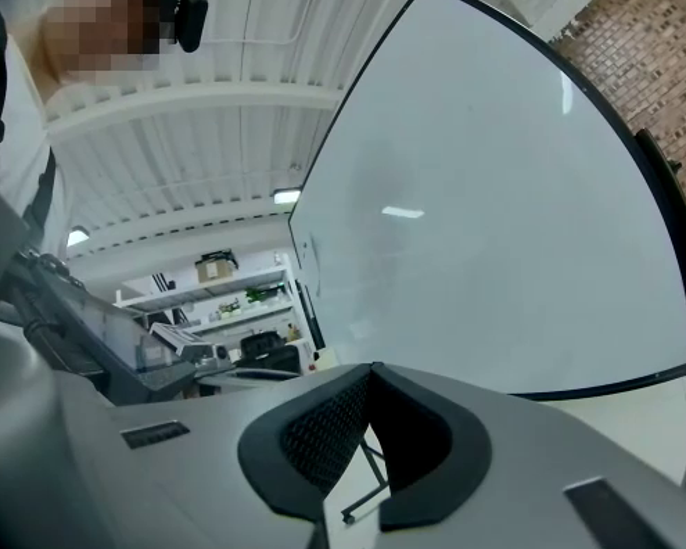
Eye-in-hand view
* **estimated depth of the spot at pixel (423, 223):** 42.0 centimeters
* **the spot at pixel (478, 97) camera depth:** 24.4 centimeters
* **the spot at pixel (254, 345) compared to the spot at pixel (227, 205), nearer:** The spot at pixel (254, 345)
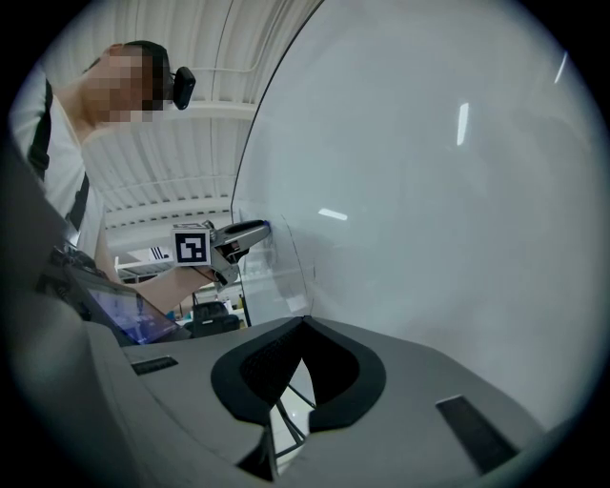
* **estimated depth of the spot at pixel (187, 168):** 157.0 centimeters
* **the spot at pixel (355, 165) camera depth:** 13.4 centimeters
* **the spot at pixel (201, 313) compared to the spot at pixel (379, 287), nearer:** The spot at pixel (379, 287)
